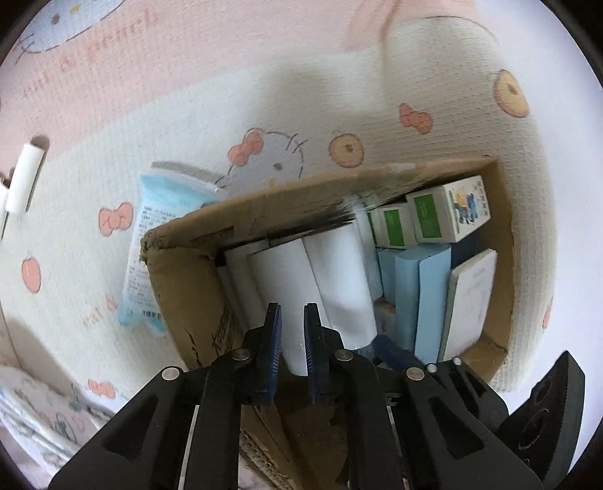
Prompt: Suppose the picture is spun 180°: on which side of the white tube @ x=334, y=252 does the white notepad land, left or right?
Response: left

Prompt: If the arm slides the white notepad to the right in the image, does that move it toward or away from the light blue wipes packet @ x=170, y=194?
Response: away from

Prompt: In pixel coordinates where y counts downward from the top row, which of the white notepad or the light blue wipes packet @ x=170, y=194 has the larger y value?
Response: the white notepad

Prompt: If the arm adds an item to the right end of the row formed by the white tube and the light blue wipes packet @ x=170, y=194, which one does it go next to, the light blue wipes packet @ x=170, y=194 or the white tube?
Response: the white tube

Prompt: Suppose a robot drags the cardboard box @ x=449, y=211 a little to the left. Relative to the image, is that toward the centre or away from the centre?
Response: toward the centre

